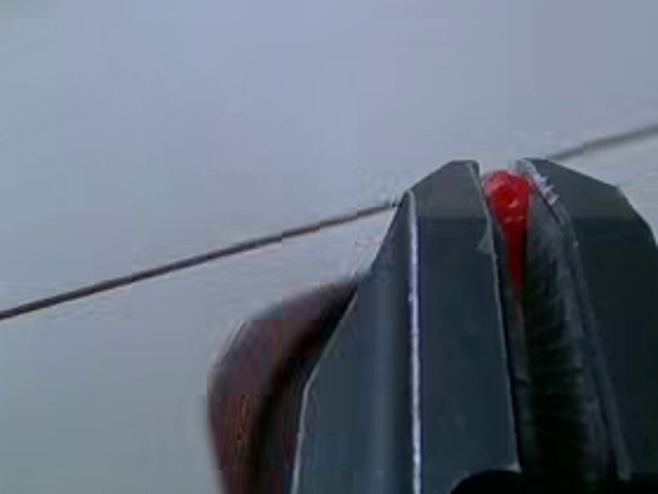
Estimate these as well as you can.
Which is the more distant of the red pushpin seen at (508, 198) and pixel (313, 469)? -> red pushpin seen at (508, 198)
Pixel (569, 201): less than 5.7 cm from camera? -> nope
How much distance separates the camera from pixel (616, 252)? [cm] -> 7.2
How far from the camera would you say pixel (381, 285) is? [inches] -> 2.9
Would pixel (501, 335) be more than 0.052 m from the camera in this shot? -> yep
